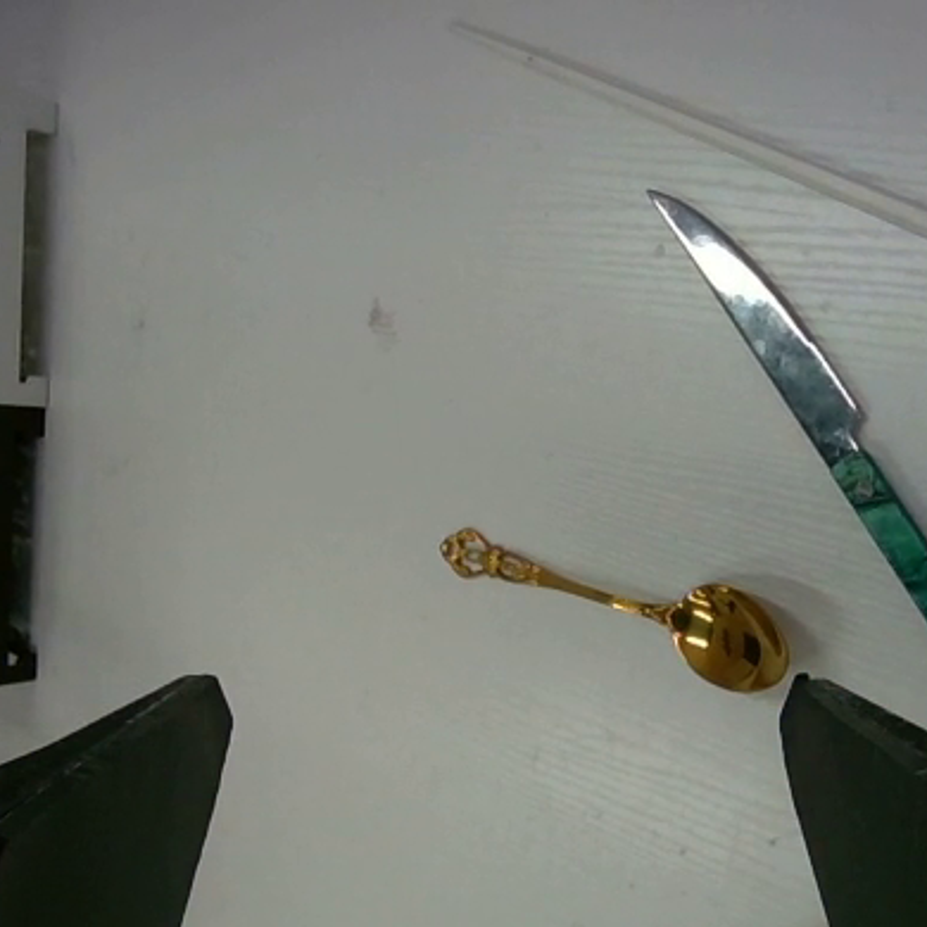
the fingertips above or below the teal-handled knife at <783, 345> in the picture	Below
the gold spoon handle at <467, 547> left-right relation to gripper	Left
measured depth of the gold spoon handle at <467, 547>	40 centimeters
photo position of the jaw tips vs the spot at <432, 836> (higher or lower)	Higher
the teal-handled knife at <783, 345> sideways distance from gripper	9 centimeters to the right
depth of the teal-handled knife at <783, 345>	31 centimeters
